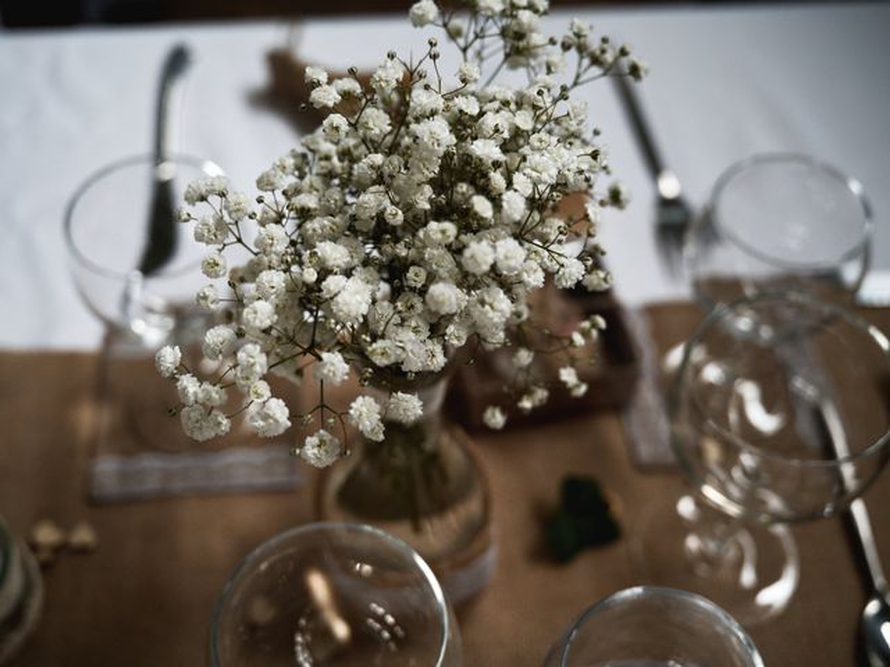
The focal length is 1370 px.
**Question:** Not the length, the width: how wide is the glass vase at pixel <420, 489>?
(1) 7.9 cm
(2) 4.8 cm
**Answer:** 1

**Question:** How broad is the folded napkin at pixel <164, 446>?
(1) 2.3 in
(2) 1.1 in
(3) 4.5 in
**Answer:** 3

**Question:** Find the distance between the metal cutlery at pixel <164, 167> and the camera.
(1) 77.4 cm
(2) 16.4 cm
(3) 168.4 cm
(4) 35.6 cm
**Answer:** 1

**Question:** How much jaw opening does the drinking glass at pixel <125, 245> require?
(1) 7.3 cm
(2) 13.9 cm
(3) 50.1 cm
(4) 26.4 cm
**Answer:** 1

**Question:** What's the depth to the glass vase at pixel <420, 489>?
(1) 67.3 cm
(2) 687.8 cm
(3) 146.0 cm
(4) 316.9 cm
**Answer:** 1

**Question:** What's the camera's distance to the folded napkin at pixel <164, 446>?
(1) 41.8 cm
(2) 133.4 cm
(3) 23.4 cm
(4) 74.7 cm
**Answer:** 4

